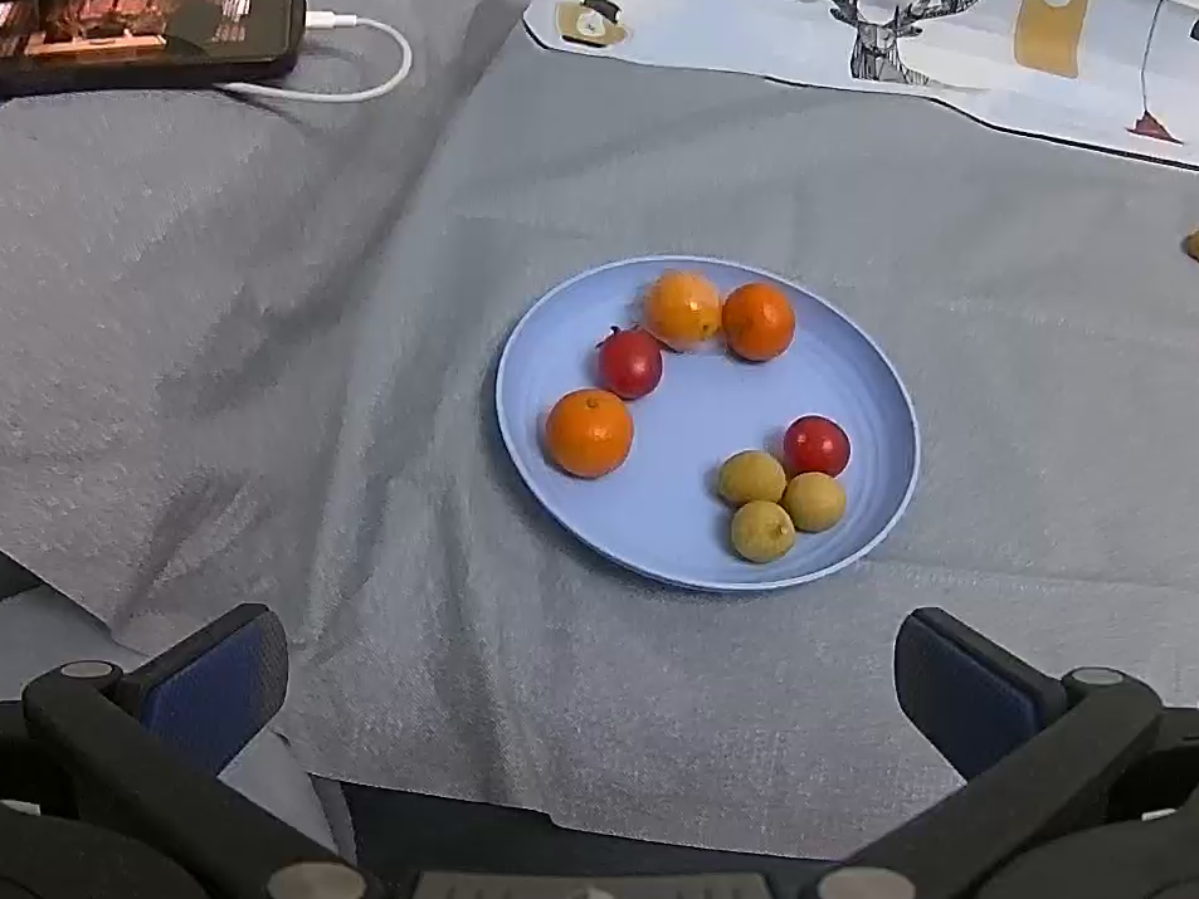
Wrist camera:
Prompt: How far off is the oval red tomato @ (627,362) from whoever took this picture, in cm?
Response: 43.3

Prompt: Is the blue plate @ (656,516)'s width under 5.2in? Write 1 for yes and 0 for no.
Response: 0

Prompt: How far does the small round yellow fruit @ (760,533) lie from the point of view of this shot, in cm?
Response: 38.0

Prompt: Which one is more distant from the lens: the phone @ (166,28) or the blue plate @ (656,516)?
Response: blue plate

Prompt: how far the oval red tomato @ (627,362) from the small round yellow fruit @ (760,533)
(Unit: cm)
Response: 10.4

